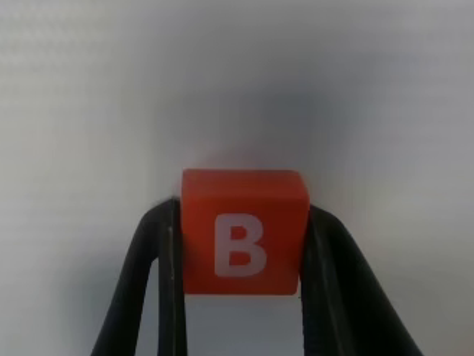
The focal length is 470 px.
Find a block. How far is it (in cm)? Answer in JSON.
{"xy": [242, 205], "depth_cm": 10.6}
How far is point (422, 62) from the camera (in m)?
0.11
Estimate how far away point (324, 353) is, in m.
0.09
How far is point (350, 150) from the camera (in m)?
0.12
